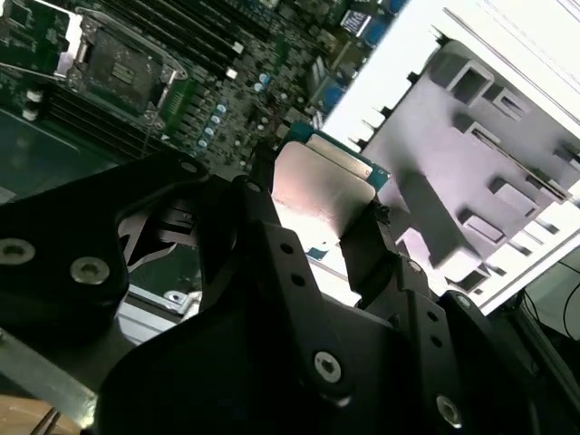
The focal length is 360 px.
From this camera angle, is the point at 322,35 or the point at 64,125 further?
the point at 64,125

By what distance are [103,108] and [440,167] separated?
347mm

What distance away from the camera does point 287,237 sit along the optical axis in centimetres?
9.1

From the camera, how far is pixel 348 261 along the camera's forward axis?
145mm

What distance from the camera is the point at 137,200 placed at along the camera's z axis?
0.280 feet

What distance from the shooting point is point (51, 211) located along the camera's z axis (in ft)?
0.234

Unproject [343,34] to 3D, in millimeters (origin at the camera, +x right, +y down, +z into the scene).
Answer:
(36, -118, 234)

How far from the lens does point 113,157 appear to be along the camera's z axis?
1.213 ft

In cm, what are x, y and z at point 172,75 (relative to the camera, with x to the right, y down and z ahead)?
(-10.6, -12.8, 32.6)

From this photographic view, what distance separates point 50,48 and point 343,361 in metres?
0.380

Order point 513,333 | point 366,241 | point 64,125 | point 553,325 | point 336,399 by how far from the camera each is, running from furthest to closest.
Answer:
1. point 553,325
2. point 513,333
3. point 64,125
4. point 366,241
5. point 336,399

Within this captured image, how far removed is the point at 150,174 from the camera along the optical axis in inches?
3.77

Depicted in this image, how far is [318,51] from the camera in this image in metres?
0.315

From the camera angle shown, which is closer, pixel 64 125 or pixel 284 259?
pixel 284 259

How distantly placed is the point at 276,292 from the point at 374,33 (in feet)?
0.588

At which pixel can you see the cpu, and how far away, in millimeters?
[325, 194], 144 millimeters

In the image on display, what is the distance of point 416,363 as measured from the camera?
7.4cm
